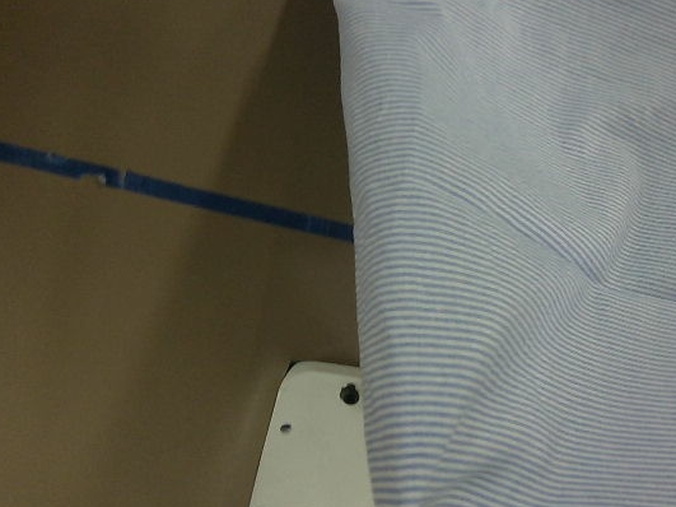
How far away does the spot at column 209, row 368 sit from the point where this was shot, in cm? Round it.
Somewhere near 33 centimetres.
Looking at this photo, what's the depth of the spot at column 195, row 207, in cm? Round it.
About 31 centimetres from the camera.
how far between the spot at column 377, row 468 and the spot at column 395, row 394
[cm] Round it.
Best guess: 2 centimetres.
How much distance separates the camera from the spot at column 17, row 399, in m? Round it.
Roughly 0.32 metres.
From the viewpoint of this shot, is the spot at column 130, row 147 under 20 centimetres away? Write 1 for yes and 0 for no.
0
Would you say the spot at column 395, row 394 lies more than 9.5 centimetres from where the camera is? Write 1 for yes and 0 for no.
1
